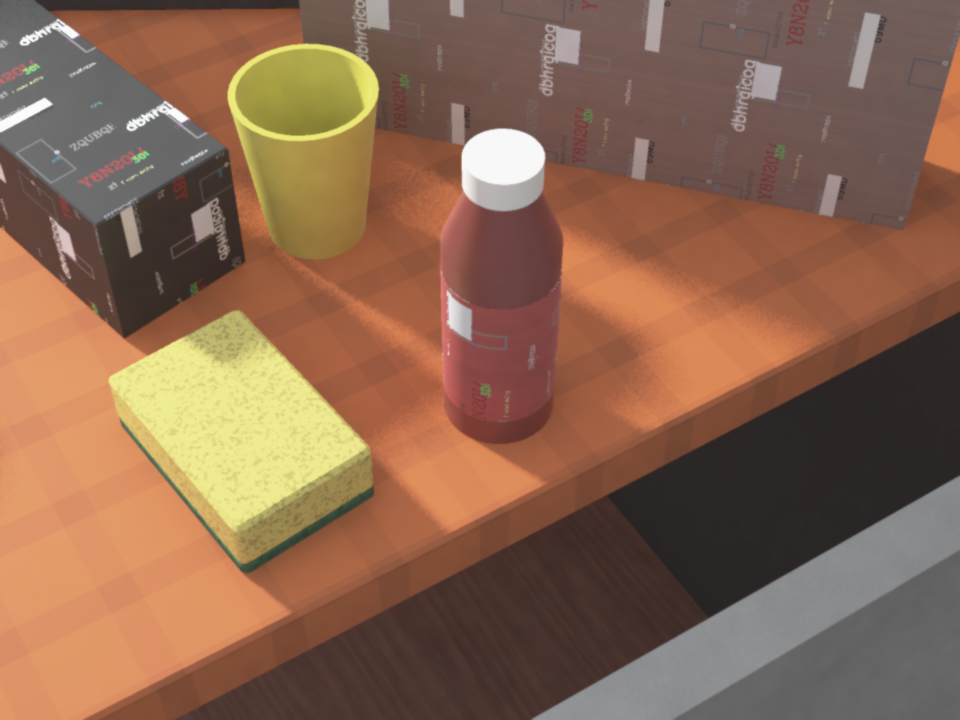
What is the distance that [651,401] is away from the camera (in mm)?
676

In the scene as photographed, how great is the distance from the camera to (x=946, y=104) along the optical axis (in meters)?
0.806

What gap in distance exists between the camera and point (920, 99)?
0.687 m

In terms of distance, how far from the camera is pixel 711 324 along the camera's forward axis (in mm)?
706

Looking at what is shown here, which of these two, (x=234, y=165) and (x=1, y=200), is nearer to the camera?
(x=1, y=200)

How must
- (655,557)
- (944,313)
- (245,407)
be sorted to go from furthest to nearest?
(655,557) > (944,313) > (245,407)

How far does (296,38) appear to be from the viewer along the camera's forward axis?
840mm

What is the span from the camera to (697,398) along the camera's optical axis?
26.67 inches

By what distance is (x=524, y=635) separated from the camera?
56.21 inches

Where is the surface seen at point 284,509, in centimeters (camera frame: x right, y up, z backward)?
(-7.5, -5.8, -60.5)

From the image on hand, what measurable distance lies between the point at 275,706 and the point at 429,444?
0.784 metres

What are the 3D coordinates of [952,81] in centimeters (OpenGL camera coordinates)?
(24.6, 14.5, -81.8)

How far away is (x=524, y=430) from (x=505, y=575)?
830 mm

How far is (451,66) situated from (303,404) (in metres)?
0.203

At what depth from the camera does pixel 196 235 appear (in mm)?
694

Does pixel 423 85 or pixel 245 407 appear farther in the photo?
pixel 423 85

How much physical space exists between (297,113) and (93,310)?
129mm

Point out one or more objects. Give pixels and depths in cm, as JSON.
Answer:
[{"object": "cup", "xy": [309, 169], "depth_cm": 68.0}, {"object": "bottle", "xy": [500, 292], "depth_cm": 59.1}]
